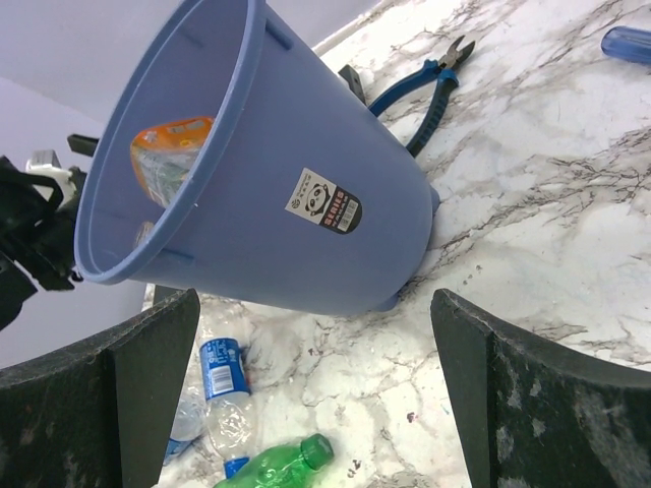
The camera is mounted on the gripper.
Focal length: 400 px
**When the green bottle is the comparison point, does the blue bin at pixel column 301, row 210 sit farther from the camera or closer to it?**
closer

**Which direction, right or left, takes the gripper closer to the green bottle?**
left

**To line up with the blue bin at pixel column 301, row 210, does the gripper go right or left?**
left

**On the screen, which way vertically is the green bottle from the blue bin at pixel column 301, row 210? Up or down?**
down

